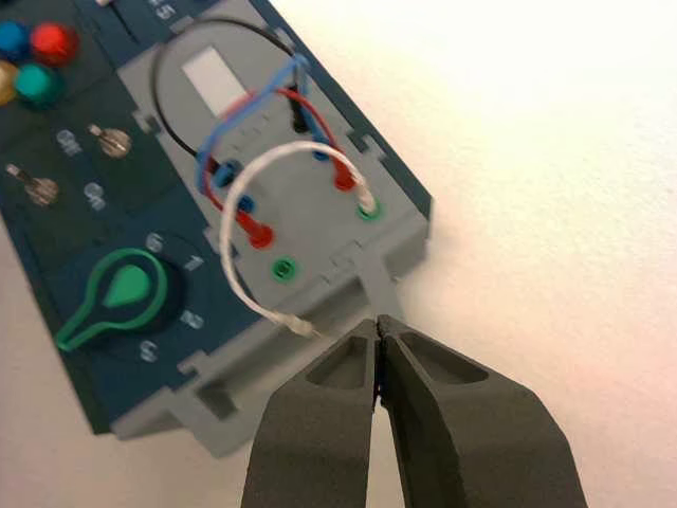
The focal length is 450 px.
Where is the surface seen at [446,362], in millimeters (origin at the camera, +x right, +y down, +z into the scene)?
(24, 24, 100)

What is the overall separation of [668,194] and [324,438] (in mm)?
335

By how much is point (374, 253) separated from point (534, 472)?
17.3cm

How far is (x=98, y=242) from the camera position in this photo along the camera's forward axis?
0.268 metres

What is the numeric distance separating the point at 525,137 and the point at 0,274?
1.425ft

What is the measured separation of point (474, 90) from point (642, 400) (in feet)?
0.813

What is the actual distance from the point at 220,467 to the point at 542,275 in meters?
0.255

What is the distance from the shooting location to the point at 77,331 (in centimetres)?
24.2

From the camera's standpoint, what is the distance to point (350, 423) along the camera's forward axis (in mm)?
74

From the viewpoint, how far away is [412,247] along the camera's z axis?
0.847 feet

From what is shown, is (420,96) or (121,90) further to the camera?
(420,96)

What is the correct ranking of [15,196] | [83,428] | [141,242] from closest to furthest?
[141,242]
[15,196]
[83,428]

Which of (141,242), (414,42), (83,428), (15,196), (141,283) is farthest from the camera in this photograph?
(414,42)

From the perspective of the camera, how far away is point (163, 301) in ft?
0.762

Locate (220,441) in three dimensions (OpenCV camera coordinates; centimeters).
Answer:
(-5.9, 9.4, 22.7)

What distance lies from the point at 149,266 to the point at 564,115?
30.5 cm

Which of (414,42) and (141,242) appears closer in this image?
(141,242)

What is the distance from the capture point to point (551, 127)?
1.083 ft

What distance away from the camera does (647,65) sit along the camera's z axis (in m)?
0.331

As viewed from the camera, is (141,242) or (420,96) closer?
(141,242)

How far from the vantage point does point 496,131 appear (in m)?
0.336

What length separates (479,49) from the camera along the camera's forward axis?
1.175ft

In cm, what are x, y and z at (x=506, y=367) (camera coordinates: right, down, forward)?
(11.1, 7.5, 29.3)
